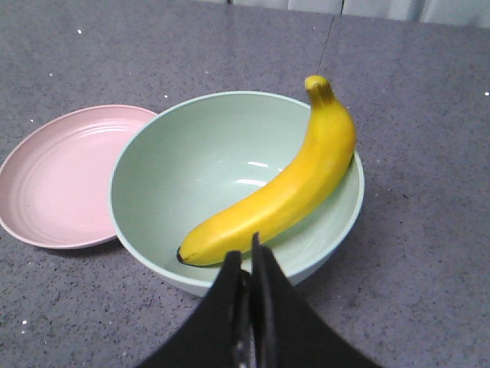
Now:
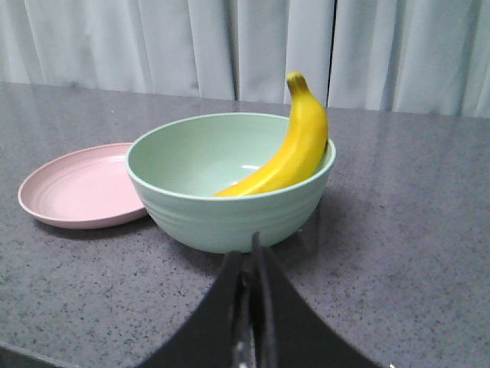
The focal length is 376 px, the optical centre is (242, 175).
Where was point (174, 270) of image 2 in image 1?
[181, 302]
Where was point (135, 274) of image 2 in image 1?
[140, 308]
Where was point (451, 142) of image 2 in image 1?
[488, 80]
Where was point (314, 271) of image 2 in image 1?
[330, 301]
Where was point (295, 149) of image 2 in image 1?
[315, 174]
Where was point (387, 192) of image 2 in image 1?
[412, 171]
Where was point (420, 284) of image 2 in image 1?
[443, 318]
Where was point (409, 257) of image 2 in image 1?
[433, 276]
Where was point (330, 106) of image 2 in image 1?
[346, 13]
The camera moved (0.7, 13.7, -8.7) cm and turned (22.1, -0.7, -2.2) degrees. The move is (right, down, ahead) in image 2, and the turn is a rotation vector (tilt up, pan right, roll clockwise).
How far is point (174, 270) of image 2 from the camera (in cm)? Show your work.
Match in image 1: (181, 302)
Lens distortion: small
Corrected for the turn = (181, 302) rotated by (-22.1, 0.7, 2.2) degrees = (162, 495)
Shift in y = 495 - 270 = 225 px
Pixels from centre = 495 - 175 = 320 px
Depth = (focal length * move down - pixels from centre * move ahead) / shift = (376 * 13.7 - 320 * (-8.7)) / 225 = (5151.2 - (-2784)) / 225 = 7935.2 / 225 = 35.3 cm
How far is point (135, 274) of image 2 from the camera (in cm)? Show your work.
Match in image 1: (140, 308)
Lens distortion: small
Corrected for the turn = (140, 308) rotated by (-22.1, 0.7, 2.2) degrees = (110, 502)
Shift in y = 502 - 274 = 228 px
Pixels from centre = 502 - 175 = 327 px
Depth = (focal length * move down - pixels from centre * move ahead) / shift = (376 * 13.7 - 327 * (-8.7)) / 228 = (5151.2 - (-2844.9)) / 228 = 7996.1 / 228 = 35.1 cm
